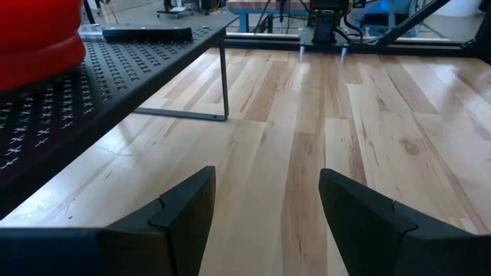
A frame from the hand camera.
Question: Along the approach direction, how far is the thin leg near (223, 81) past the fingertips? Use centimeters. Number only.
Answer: 27.6

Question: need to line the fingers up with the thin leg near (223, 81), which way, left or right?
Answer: left

